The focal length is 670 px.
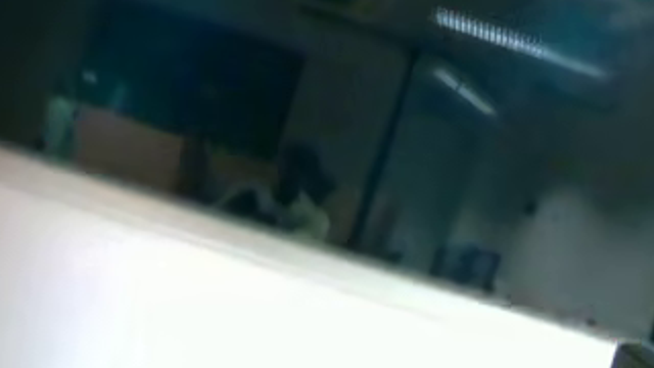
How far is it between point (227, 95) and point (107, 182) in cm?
17.2

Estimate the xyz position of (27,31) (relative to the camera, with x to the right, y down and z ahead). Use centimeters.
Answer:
(-34.2, -17.4, 72.9)

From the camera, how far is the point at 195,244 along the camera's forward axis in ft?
2.228

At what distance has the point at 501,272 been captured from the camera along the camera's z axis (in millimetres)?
799

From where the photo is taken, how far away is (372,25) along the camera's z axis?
0.786 meters

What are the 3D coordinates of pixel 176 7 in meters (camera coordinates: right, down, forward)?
(-0.175, -0.206, 0.755)

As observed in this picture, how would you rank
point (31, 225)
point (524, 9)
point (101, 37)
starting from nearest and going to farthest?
point (31, 225) → point (101, 37) → point (524, 9)

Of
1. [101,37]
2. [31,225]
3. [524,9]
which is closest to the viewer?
[31,225]

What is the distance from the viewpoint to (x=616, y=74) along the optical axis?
82.3cm

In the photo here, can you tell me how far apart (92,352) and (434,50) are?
1.667ft

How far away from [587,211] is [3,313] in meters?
0.666

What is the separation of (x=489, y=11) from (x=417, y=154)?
194mm

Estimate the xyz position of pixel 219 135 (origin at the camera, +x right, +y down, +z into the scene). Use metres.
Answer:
(-0.124, -0.056, 0.759)

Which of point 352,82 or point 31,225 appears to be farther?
point 352,82

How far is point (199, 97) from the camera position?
0.757 meters

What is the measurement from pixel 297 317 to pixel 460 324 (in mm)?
170

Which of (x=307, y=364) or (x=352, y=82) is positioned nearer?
(x=307, y=364)

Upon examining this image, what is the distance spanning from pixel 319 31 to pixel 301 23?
2.4 cm

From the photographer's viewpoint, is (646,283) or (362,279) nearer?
(362,279)

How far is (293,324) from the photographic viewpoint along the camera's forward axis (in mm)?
687

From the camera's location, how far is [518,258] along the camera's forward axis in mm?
802

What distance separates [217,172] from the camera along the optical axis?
2.482 ft

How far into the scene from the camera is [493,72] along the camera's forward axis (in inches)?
31.67
